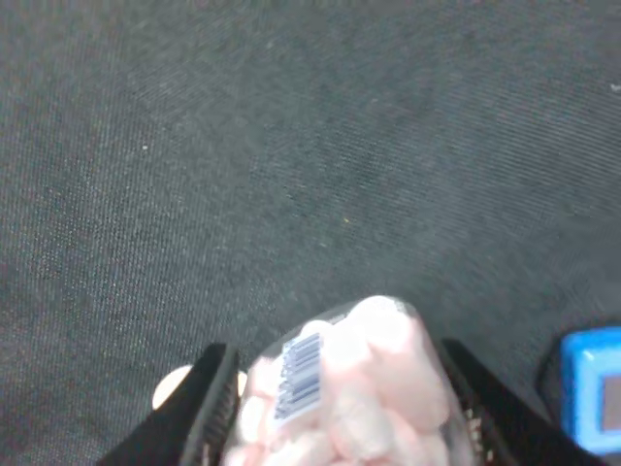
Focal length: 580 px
Determine whether the spot at [103, 396] is located at a distance greater than 6.2 cm from the camera. (Y/N)
Answer:
Y
What's the distance from my viewpoint to the spot at [126, 122]? Roughly is fine. Tell me briefly.
Answer:
25 cm from the camera.
Depth estimate for the spot at [577, 214], please. Roughly is fine. Tell me briefly.
Answer:
Roughly 26 cm.
